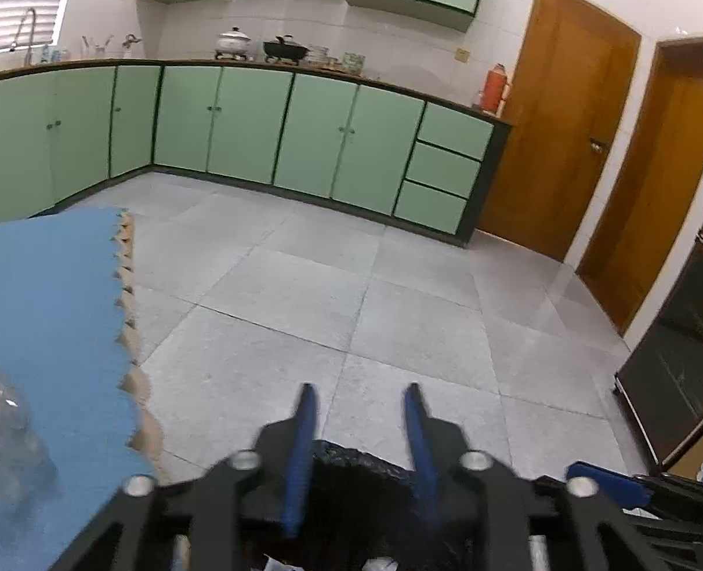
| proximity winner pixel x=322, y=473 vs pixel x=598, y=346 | pixel x=322, y=473 |
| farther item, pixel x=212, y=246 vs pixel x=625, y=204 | pixel x=625, y=204 |
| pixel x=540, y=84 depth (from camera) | 1.9 metres |
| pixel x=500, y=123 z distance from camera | 1.6 metres |
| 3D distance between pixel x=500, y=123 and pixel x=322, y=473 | 1.8 metres |
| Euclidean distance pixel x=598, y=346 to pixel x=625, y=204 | 1.3 metres |
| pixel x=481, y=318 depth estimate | 1.3 metres |
